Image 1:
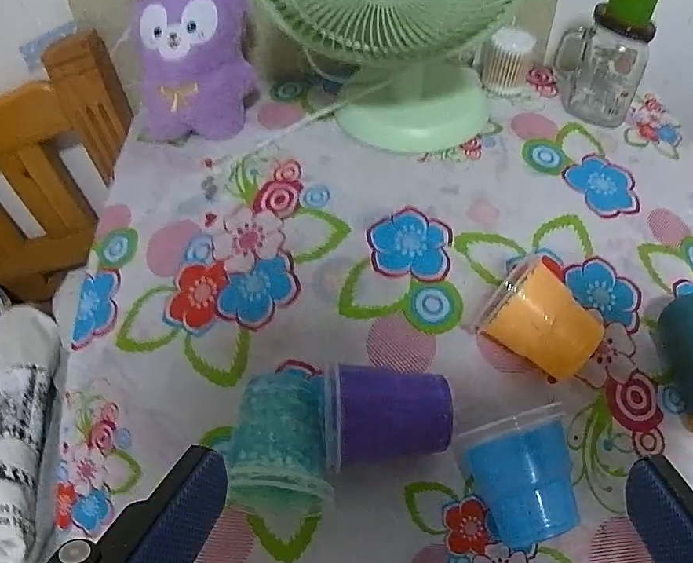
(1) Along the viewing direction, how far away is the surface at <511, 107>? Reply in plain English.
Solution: Looks like 52.3 centimetres.
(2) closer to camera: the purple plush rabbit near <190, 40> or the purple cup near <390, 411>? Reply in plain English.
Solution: The purple cup is the nearer one.
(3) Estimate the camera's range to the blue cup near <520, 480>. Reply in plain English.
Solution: Depth: 25.6 centimetres.
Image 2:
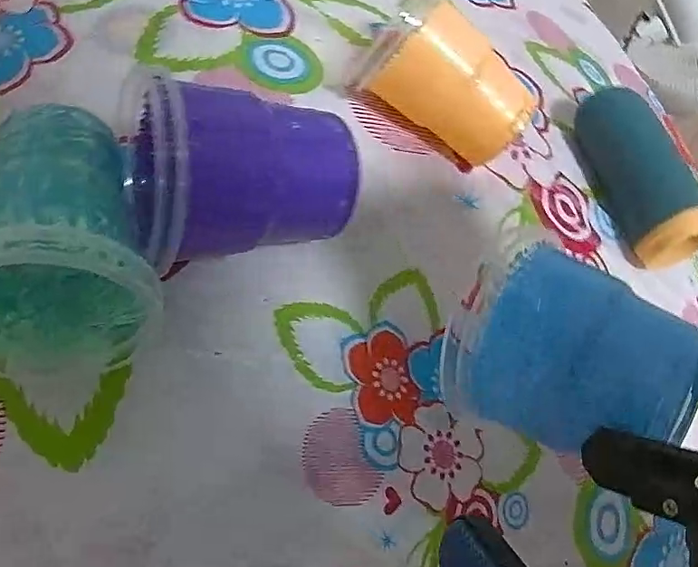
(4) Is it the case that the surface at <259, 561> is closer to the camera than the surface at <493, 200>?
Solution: Yes.
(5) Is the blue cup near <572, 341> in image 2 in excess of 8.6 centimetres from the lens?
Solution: Yes.
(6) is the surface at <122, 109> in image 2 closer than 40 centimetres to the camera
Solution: Yes.
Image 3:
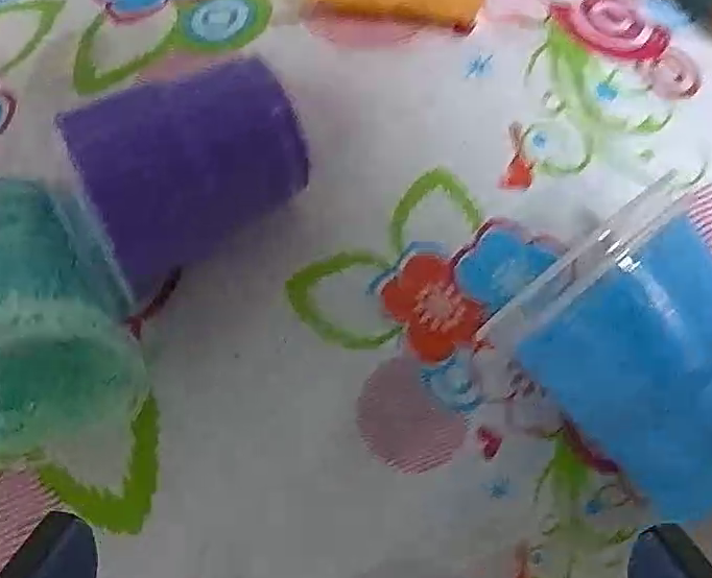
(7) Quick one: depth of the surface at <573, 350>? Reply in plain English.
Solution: 15.2 centimetres from the camera.
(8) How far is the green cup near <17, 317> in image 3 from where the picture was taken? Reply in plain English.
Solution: 15.7 centimetres from the camera.
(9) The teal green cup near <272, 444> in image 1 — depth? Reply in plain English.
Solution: The depth is 27.2 centimetres.
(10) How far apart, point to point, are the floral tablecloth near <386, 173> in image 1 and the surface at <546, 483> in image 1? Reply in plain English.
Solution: Somewhere around 32.7 centimetres.
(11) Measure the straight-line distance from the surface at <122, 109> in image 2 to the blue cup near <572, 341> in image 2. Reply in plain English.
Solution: I get 21.4 centimetres.
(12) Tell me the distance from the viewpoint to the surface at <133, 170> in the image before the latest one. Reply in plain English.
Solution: Looks like 16.8 centimetres.
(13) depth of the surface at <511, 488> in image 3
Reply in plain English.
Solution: 19.1 centimetres or so.
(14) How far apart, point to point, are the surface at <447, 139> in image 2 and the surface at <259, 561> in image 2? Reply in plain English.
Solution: That's roughly 21.5 centimetres.
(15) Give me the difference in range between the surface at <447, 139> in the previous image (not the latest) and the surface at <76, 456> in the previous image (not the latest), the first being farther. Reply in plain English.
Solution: Roughly 10.9 centimetres.
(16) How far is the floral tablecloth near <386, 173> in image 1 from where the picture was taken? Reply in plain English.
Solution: Estimated at 47.3 centimetres.
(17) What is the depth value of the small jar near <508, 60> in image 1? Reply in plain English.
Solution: Approximately 49.6 centimetres.
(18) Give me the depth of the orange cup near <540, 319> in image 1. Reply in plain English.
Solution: Around 30.7 centimetres.
